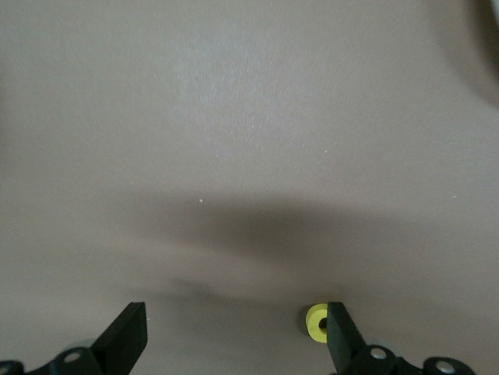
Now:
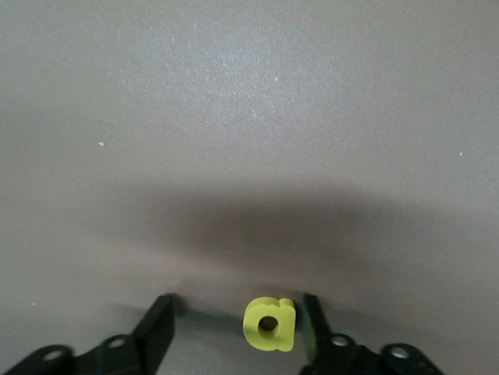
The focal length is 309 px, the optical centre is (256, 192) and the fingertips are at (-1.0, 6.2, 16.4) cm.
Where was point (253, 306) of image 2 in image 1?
[314, 311]
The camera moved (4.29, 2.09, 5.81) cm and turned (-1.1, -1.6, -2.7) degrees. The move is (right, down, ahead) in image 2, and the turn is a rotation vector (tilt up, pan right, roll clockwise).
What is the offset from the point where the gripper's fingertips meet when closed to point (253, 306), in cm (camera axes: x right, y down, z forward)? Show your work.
In image 1: (314, 311)
Lens distortion: small
Without the rotation = (314, 311) rotated by (1.1, 1.6, 2.7) degrees = (317, 308)
Parallax in x = 317 − 253 = 64 px
Pixels from centre = 317 − 256 = 61 px
Depth = (focal length × move right − pixels from centre × move ahead) ÷ parallax = (309 × 4.29 − 61 × 5.81) ÷ 64 = (1325.61 − 354.41) ÷ 64 = 971.2 ÷ 64 = 15.2 cm
Right of the camera = (x − centre x) × depth ÷ focal length = (253 − 256) × 15.2 ÷ 309 = -0.1 cm
Down from the camera = (y − centre y) × depth ÷ focal length = (306 − 192) × 15.2 ÷ 309 = 5.6 cm
Offset = (right, down, depth) − fingertips = (-0.1, 5.6, 15.2) − (-1.0, 6.2, 16.4) = (0.9, -0.6, -1.2) cm
Between the fingers? yes
